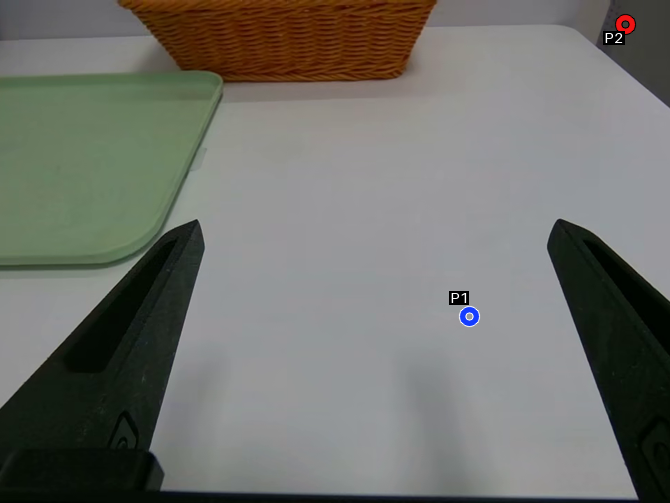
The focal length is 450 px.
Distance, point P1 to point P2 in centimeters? 68.7
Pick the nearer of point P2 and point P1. point P1
